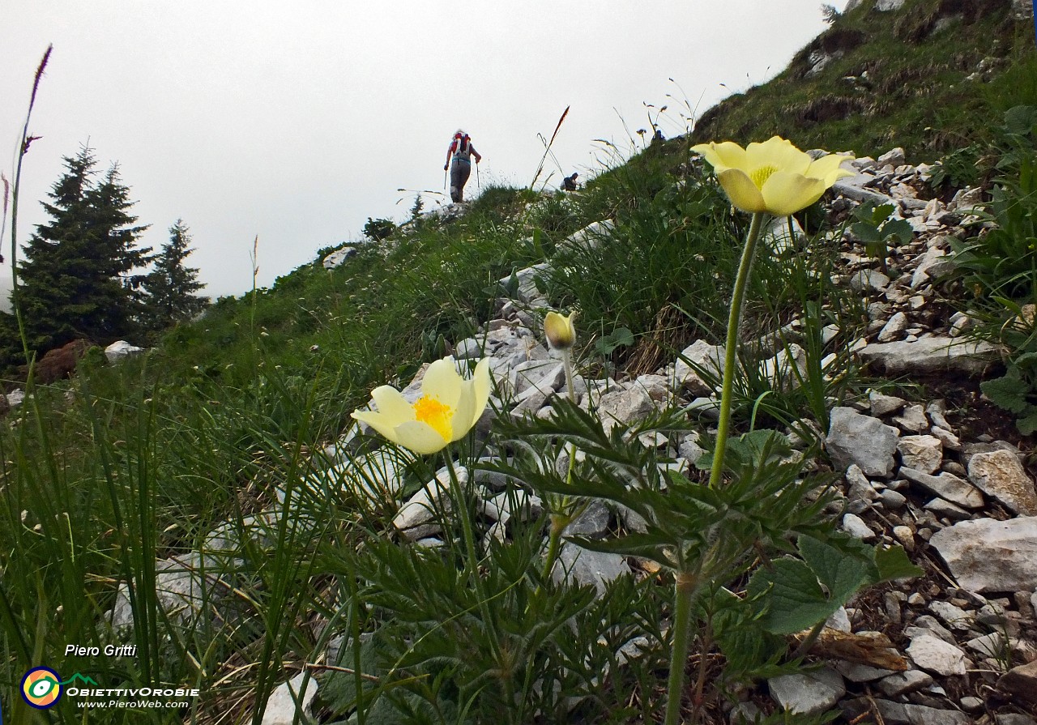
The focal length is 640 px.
Measure longest side of the large yellow flower at pixel x=770, y=176.
Around 6.4 cm.
Estimate depth: the large yellow flower at pixel x=770, y=176.
Around 25.1 cm.
